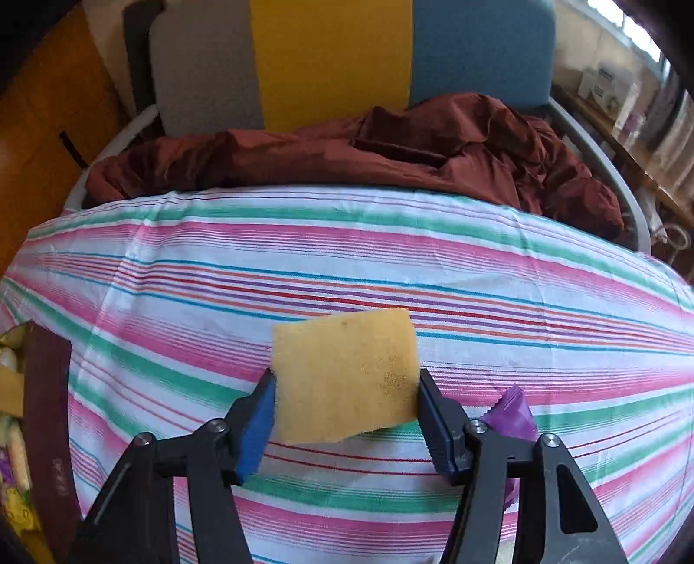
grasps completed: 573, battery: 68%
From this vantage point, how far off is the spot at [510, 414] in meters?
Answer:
0.106 metres
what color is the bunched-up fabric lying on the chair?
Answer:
it's a dark reddish brown.
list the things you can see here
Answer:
gripper fingers, yellowish block, striped cloth, purple crumpled item, box of items, chair, reddish-brown fabric
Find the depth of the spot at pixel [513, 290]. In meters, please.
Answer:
0.156 metres
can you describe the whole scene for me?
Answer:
two dark gripper fingers are holding a yellowish, spongy-looking block over a table with a striped cloth on it. a crumpled purple thing sits by the right finger, and there's a box with some items in it at the left edge. behind the table is a chair with a multicolored back and some reddish-brown fabric draped on it.
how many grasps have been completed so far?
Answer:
573 grasps have been completed.
